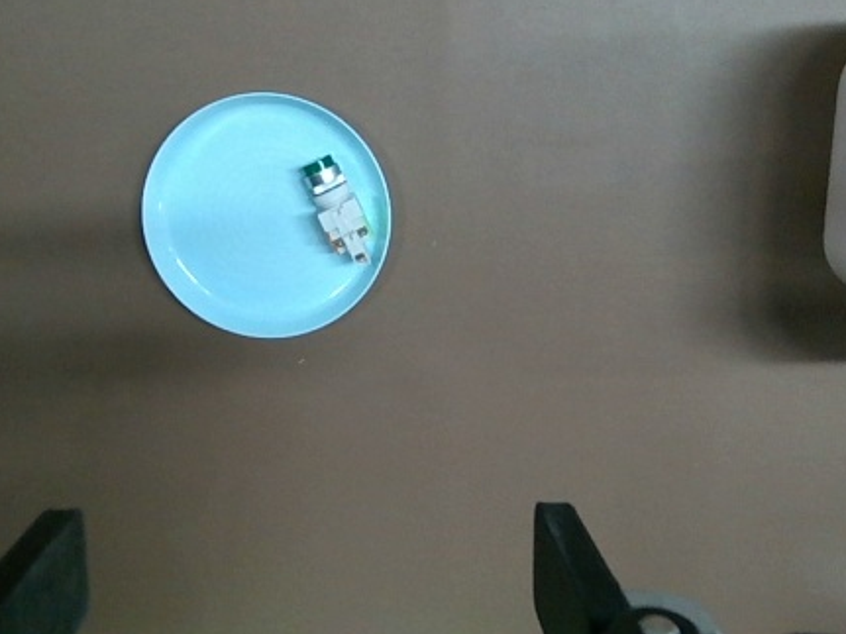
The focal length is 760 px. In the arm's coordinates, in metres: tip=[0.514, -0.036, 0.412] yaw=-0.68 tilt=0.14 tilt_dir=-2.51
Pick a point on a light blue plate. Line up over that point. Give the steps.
Light blue plate: pixel (240, 248)
Going straight down, the gripper lands at: (366, 199)
Offset right in the picture ≈ -0.097 m
Offset up in the picture ≈ -0.037 m
Picture right, in the arm's axes = (cos(yaw), sin(yaw)) = (cos(-0.68), sin(-0.68)) = (0.778, -0.629)
Picture up, in the arm's axes = (-sin(yaw), cos(yaw)) = (0.629, 0.778)
Move = offset right × picture right + offset up × picture up = -0.097 × (0.778, -0.629) + (-0.037) × (0.629, 0.778) = (-0.099, 0.032) m
New position = tip + move = (0.514, -0.036) + (-0.099, 0.032) = (0.415, -0.004) m
Distance to move = √((-0.099)² + 0.032²) = 0.104 m
Lined up to begin with (within 0.02 m)? 0.104 ≥ 0.02, so no
